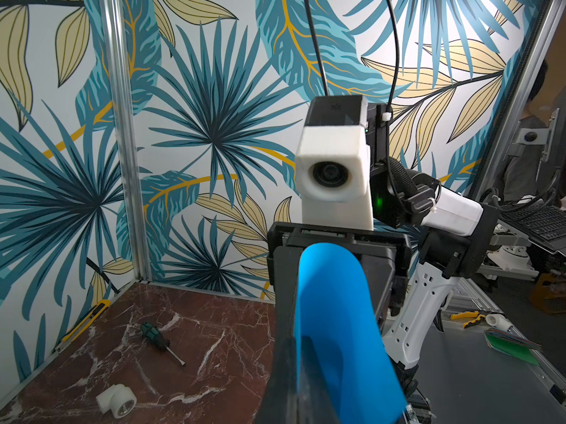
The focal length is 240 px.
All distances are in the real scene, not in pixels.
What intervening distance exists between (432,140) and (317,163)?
67.6 centimetres

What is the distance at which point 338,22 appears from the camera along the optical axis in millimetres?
568

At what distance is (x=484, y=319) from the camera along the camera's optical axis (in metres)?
0.80

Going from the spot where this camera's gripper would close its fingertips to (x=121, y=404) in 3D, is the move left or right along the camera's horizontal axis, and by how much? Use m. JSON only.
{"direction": "left", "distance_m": 0.313}

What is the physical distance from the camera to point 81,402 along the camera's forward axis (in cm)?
49.8

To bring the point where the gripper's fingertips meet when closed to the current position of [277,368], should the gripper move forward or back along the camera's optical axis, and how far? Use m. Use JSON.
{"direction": "back", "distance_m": 0.020}

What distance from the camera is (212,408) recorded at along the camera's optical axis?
50.8 cm

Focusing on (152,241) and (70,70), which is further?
(152,241)

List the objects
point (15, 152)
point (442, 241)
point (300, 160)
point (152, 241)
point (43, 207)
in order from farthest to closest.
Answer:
point (152, 241) > point (43, 207) > point (15, 152) > point (442, 241) > point (300, 160)

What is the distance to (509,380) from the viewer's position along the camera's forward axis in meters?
0.61

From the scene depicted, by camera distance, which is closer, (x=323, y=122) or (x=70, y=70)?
(x=323, y=122)

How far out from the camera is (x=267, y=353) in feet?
2.08

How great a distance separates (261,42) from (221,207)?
450mm

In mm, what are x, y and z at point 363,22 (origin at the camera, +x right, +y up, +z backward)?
(196, 431, -561)

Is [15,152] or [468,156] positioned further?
[468,156]

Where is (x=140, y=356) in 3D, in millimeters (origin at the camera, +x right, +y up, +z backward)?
(-343, -329, -594)

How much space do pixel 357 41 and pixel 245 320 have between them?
0.78 meters

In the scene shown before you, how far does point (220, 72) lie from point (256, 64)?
0.331ft

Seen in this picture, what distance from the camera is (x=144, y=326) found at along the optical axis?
2.106 feet

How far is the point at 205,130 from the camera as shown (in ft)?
2.29

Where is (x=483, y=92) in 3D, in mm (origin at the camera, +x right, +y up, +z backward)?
(524, 291, -589)

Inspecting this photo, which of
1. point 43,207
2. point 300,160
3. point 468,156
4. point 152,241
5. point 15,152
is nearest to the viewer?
point 300,160

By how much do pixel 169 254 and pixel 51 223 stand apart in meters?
0.34

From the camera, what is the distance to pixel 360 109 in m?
0.12

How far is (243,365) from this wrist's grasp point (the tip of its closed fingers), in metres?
0.60

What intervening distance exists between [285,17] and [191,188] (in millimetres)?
514

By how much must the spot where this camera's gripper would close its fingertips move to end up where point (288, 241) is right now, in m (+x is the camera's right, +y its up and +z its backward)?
(-0.001, 0.030, -0.078)
